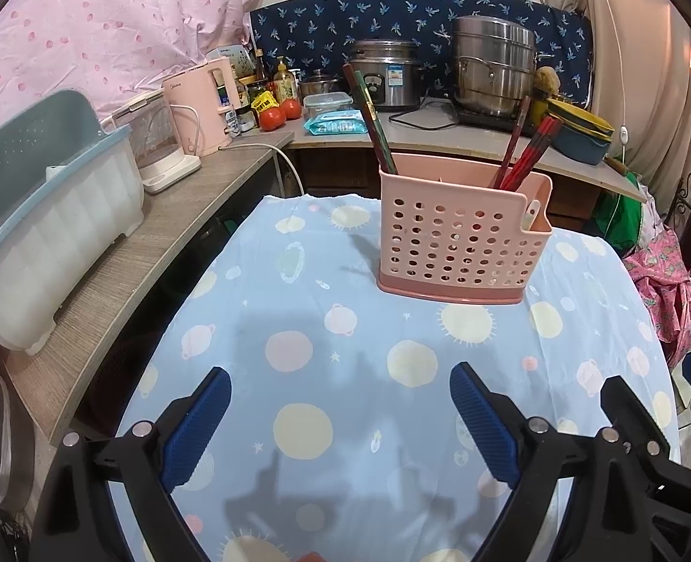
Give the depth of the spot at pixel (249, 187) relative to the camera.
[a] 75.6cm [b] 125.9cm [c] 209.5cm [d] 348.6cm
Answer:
a
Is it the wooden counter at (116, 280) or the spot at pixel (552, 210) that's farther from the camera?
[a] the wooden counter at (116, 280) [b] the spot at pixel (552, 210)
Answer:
b
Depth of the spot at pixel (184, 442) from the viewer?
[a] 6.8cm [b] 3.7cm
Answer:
a
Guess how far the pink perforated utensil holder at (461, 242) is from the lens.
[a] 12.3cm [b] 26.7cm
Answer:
b
